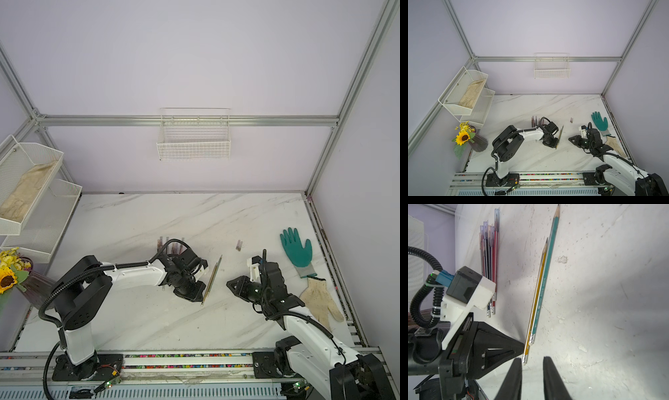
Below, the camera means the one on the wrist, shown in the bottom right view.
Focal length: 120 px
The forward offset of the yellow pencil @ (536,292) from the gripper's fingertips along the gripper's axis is 0.106 meters.
